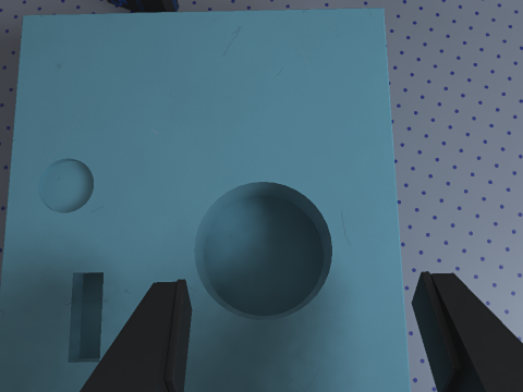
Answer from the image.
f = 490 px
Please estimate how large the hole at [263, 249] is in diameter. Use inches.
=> 1.9
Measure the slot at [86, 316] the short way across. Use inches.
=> 0.4
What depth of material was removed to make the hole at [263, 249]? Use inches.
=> 1.1
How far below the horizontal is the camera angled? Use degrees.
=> 79
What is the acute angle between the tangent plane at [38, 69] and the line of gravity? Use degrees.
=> 90
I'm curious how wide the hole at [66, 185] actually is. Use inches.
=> 0.8
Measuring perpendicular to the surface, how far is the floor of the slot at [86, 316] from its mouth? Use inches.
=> 0.4
